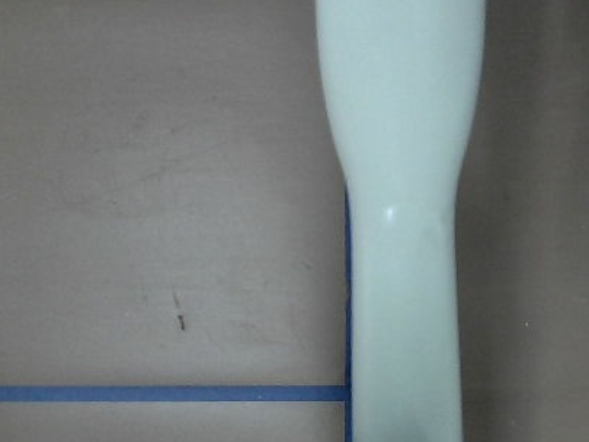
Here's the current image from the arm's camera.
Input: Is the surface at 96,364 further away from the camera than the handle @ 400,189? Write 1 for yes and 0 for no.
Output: 1
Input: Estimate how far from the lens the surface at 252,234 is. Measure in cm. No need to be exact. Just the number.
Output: 39
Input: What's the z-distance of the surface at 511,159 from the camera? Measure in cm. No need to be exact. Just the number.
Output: 37
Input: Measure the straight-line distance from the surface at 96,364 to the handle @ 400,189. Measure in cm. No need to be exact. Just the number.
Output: 32
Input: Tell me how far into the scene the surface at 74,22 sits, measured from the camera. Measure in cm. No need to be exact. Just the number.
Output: 39
